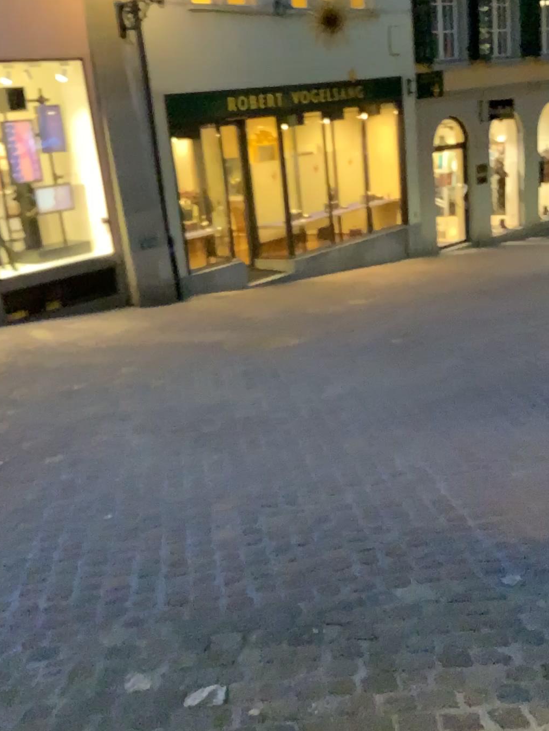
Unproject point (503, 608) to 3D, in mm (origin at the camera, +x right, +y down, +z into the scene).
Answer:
(729, 772, 2758)

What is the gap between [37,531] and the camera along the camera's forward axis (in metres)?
3.76

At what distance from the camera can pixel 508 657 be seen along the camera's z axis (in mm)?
2457

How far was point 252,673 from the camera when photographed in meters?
2.51

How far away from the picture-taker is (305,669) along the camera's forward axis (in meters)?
2.50

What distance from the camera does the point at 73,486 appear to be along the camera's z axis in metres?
4.25

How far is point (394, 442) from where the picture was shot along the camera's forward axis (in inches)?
178

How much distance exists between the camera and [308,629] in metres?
2.74

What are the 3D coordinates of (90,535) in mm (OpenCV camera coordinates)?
(-774, 714, 3654)

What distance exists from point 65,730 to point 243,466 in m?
2.07

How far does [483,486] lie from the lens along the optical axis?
3.85 metres

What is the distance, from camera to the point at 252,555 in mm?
3338

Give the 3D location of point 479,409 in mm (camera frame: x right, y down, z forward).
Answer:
(1167, 252, 4939)
